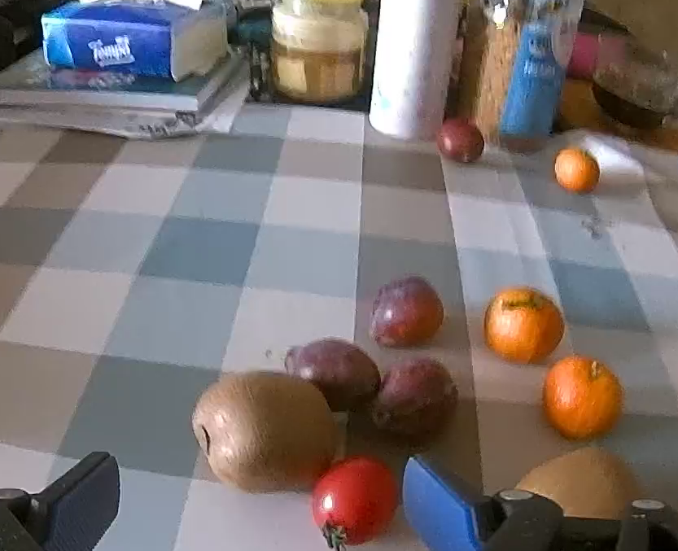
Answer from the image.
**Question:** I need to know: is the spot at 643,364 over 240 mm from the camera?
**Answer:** yes

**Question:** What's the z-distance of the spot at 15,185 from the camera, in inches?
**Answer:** 16

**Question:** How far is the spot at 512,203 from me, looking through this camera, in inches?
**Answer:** 18

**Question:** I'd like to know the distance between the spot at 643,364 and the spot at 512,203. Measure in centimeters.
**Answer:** 17

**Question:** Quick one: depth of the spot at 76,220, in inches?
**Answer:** 15

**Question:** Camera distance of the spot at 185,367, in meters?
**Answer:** 0.29

